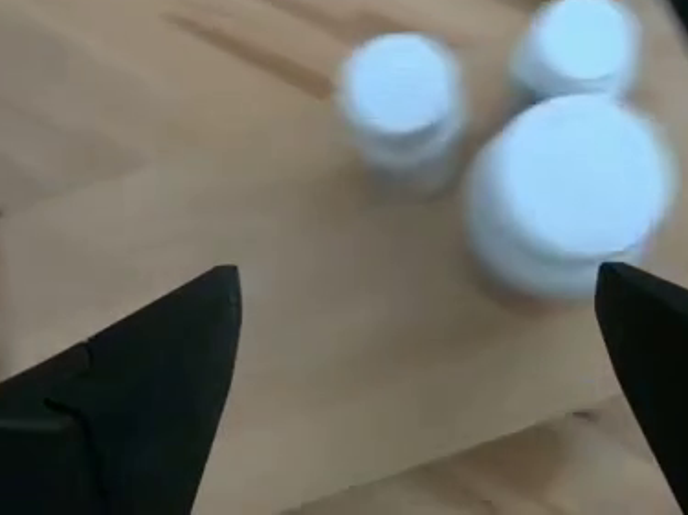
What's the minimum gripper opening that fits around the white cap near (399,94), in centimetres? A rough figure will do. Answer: 5 centimetres.
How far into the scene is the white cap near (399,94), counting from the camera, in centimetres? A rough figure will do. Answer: 23 centimetres.
